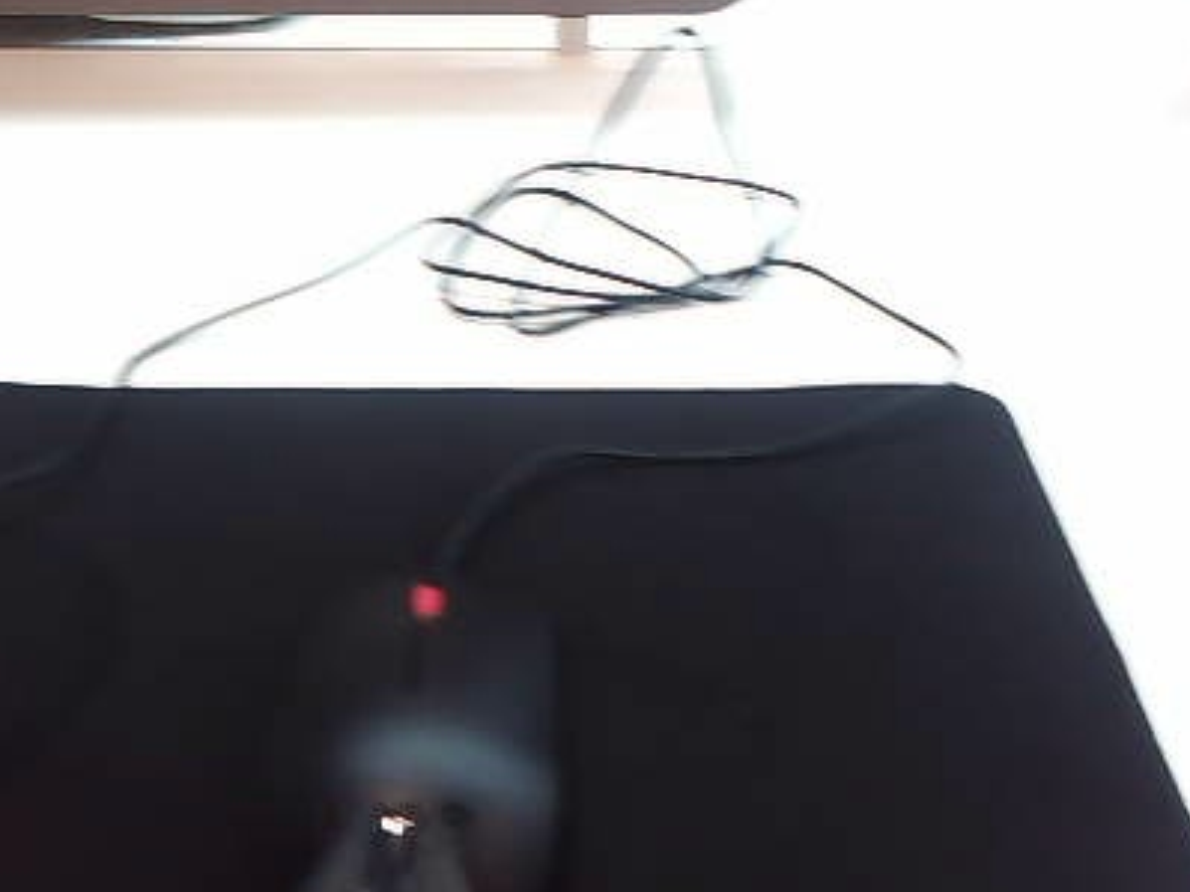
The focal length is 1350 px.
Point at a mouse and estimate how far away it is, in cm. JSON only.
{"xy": [430, 684], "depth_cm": 27.3}
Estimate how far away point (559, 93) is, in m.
0.66
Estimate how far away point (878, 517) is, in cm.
36.2
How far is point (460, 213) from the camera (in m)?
0.54
